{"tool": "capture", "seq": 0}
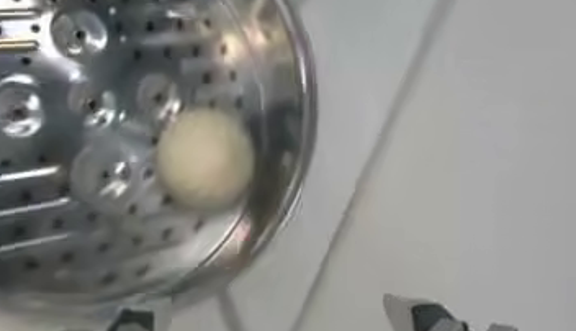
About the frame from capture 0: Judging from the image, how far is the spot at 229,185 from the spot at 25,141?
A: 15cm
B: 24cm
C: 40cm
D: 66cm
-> A: 15cm
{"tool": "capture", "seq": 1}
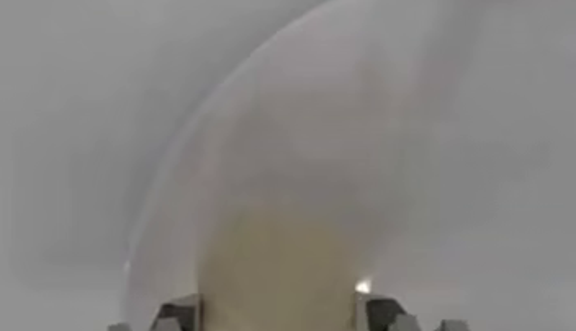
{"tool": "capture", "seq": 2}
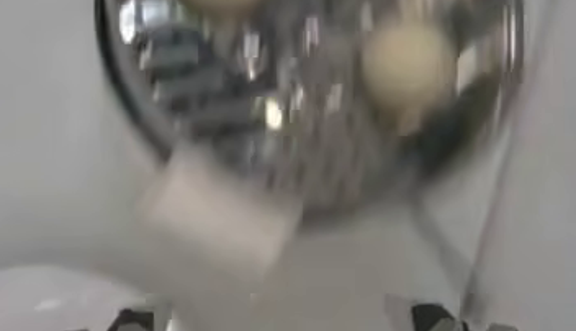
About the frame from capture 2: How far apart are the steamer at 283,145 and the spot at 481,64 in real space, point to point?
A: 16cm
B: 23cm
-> A: 16cm
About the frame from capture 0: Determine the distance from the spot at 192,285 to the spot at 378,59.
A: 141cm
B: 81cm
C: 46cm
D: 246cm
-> C: 46cm
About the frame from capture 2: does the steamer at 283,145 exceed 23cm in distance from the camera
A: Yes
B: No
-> A: Yes
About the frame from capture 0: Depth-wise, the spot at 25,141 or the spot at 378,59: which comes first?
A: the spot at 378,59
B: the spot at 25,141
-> B: the spot at 25,141
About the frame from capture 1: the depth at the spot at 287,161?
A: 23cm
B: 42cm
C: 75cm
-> A: 23cm
